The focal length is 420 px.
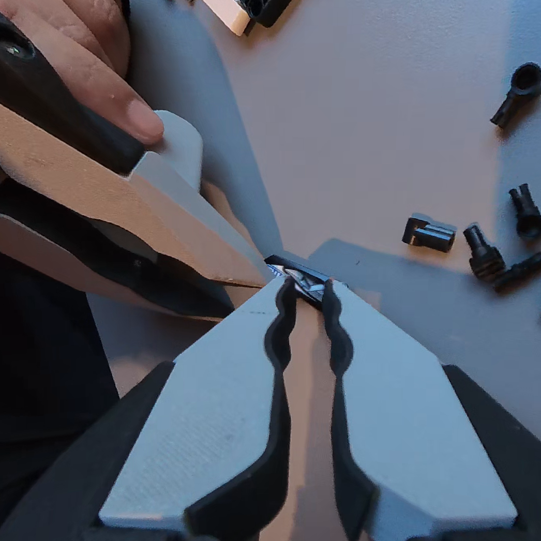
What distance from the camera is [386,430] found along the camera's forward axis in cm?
7.4

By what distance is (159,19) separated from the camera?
0.202m

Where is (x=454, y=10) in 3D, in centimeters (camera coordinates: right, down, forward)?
(5.5, -7.3, 12.7)

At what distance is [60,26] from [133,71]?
0.209 feet

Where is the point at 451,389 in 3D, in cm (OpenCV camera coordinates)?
(3.9, 2.6, 8.3)

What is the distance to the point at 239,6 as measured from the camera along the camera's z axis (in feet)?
0.532

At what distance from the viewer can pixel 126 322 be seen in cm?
24.6

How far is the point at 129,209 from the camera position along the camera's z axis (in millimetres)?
139

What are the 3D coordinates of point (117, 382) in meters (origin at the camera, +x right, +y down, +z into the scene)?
(-0.092, 0.072, 0.257)

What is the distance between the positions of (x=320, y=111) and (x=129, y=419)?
0.404ft

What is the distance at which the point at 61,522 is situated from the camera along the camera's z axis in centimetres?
6.2

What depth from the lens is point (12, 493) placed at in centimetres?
23.8

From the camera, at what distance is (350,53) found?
0.488 feet

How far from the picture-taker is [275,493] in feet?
0.241
